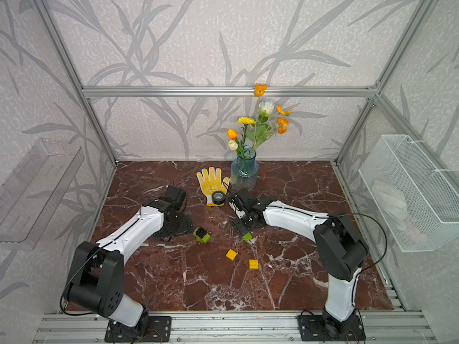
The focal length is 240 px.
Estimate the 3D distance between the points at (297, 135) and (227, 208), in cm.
50.9
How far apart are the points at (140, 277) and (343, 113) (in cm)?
109.7
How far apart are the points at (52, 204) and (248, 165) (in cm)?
71.5
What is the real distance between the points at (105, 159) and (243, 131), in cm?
72.3
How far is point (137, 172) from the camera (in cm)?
119.3
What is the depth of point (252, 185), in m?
1.122
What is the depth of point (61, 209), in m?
0.881
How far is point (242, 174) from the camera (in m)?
1.027
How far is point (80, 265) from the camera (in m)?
0.448
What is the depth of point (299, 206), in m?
1.064
